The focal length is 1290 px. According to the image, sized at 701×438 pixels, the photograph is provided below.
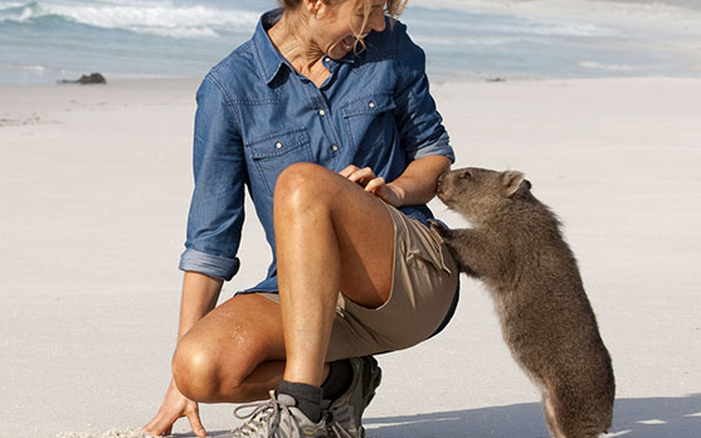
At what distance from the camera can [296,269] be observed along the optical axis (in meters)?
3.67

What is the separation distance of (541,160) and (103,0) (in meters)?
35.2

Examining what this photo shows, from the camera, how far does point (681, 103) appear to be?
1833 cm

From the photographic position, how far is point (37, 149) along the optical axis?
1151 centimetres

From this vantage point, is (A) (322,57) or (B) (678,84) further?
(B) (678,84)

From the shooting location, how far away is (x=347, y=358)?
4.11 meters

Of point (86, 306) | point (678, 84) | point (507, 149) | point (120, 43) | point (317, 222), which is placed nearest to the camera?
point (317, 222)

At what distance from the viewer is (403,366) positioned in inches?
208

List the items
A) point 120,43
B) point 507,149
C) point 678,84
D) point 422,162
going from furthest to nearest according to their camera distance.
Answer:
point 120,43
point 678,84
point 507,149
point 422,162

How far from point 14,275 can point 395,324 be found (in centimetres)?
345

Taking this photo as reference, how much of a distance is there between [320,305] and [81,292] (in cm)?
309

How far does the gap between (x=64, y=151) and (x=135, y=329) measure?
5944mm

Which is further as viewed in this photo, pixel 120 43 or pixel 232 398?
pixel 120 43

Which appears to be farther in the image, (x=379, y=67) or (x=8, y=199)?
(x=8, y=199)

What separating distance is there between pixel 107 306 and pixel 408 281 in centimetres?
262

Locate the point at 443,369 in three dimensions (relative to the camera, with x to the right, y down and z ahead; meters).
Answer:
(0.38, 0.61, 5.27)

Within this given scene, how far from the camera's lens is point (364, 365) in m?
4.25

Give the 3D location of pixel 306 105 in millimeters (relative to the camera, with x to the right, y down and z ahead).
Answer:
(-141, -365, 4153)

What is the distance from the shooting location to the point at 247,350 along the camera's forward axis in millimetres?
3875

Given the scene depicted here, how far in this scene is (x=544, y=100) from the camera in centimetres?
1817

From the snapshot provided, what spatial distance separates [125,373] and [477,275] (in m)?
1.59

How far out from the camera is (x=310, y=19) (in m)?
4.09

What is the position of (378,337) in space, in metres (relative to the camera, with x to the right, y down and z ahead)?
(0.09, 0.37, 4.08)
